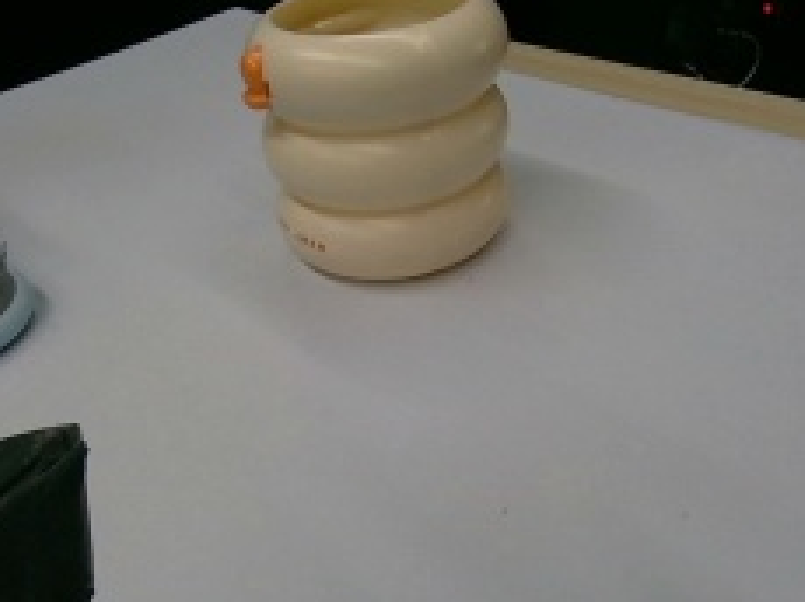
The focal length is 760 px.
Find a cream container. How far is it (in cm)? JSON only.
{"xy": [372, 61], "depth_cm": 26.2}
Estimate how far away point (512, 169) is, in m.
0.390
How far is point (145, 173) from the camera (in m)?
0.440
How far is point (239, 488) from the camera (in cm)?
24.6
